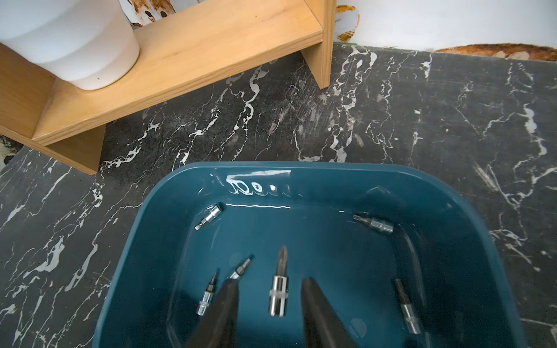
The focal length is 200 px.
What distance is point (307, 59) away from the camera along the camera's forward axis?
281mm

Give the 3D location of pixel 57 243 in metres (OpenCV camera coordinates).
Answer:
(-0.275, 0.081, 0.252)

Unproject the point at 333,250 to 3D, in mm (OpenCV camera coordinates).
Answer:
(60, 66, 183)

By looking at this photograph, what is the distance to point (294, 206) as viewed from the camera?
20.7 cm

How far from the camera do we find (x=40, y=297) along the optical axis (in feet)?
0.740

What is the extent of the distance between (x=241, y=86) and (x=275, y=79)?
0.180 ft

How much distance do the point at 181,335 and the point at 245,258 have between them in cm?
8.2

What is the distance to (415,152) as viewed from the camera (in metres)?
0.210

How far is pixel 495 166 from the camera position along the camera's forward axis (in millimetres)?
189

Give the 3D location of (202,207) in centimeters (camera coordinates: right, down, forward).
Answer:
(-7.7, 3.3, 22.2)

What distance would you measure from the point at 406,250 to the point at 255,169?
0.475 ft

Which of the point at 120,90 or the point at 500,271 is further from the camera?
the point at 120,90

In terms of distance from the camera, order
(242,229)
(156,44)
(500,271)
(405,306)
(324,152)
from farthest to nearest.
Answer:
(156,44), (324,152), (242,229), (405,306), (500,271)

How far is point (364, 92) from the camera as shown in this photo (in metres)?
0.255

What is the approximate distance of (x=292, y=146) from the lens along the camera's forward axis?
242 mm

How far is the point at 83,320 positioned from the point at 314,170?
11.01 inches

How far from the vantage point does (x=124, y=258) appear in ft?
0.502

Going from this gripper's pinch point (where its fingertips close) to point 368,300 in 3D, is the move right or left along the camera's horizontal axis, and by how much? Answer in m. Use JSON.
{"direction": "right", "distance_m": 0.081}

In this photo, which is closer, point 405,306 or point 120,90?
point 405,306

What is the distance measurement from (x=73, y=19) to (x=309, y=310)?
0.315 meters

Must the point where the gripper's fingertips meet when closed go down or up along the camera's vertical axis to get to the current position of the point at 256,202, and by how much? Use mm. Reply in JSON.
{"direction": "up", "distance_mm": 23}

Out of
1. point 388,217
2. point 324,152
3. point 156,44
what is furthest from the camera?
point 156,44

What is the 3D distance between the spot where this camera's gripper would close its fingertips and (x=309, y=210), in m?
0.116

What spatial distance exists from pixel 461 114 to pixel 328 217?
18.7 centimetres

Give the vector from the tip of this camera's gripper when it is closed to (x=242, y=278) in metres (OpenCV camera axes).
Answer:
(-0.028, 0.042, 0.094)

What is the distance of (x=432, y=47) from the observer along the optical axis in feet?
0.925

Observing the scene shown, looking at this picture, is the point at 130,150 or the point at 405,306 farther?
the point at 130,150
